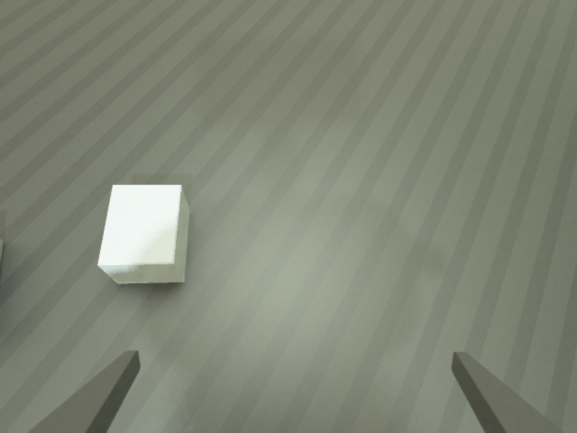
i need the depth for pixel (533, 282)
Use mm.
Looks like 203mm.
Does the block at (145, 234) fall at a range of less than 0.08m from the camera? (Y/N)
N
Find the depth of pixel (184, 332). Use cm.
About 17.9cm from the camera.
